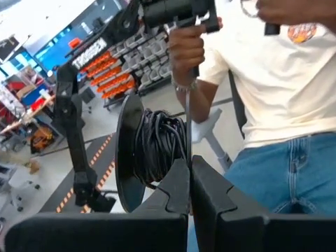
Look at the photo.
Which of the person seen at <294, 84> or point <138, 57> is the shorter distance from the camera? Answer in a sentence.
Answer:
When the person seen at <294, 84> and point <138, 57> are compared by distance to the camera, the closer is the person seen at <294, 84>.
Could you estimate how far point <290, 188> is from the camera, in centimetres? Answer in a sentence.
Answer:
From where the picture was taken, point <290, 188> is about 58.9 centimetres away.
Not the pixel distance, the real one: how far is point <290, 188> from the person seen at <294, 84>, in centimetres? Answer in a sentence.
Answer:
distance from point <290, 188> to the person seen at <294, 84> is roughly 29.0 centimetres
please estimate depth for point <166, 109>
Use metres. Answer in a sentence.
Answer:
From the viewpoint of this photo, point <166, 109> is 2.891 metres away.
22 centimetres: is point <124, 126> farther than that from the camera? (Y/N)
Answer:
N
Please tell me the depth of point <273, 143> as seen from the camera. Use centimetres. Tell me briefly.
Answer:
The depth of point <273, 143> is 68.3 centimetres.
